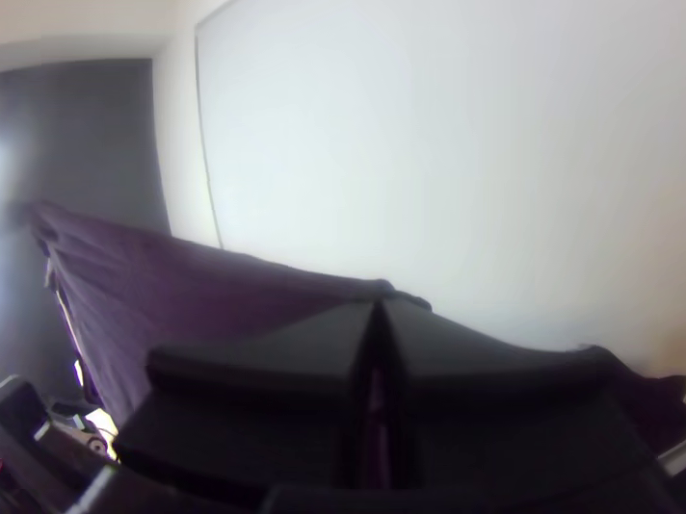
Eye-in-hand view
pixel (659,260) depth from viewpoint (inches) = 20.0
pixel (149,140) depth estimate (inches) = 62.4
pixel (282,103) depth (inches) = 38.8
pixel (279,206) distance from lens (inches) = 44.6
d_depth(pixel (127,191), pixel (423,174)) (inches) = 30.2
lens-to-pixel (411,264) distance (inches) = 35.5
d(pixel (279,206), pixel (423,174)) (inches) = 21.4
